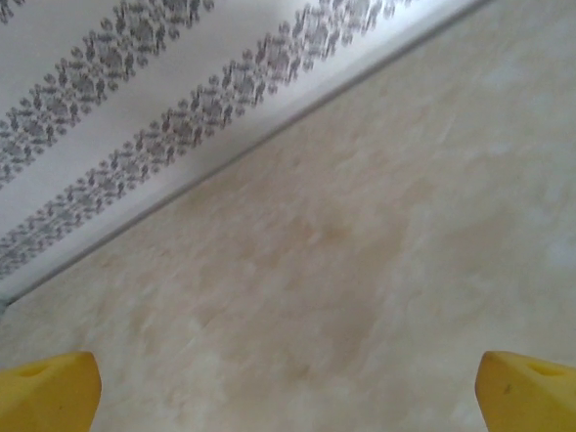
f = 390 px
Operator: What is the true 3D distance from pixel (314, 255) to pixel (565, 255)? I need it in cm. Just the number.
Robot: 19.6
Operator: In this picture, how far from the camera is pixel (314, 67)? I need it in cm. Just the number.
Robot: 52.7
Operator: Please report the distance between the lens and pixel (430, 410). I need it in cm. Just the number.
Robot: 23.0
